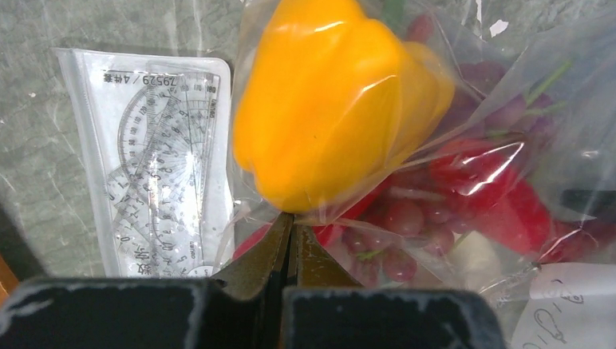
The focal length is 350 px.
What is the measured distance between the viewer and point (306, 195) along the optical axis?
0.408ft

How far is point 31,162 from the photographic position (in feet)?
0.627

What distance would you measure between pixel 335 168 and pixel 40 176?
0.179 m

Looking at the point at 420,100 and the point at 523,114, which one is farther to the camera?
the point at 523,114

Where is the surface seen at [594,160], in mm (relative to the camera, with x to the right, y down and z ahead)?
(163, -8, 194)

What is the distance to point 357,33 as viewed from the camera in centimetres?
10.7

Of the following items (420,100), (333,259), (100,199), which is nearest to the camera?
(333,259)

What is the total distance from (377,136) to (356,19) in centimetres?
3.8

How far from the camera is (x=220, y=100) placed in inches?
7.00

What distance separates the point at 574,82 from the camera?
0.177m

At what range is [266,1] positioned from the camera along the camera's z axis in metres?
0.162

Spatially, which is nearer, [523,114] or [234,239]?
[523,114]

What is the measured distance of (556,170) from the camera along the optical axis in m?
0.194

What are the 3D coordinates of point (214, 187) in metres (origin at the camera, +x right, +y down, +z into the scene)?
(-0.053, 0.007, 0.196)

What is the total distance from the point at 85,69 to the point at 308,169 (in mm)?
128

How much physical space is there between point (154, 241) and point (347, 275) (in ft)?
0.536

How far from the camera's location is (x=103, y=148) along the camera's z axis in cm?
18.5

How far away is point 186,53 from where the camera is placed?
0.558 ft

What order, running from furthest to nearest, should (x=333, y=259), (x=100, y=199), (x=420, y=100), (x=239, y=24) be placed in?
(x=100, y=199)
(x=239, y=24)
(x=420, y=100)
(x=333, y=259)

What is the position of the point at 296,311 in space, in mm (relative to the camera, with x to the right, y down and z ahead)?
(-1, 13, 32)

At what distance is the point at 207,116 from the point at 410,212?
11.5 cm

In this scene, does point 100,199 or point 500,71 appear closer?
point 500,71

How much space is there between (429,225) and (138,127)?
16.0 cm
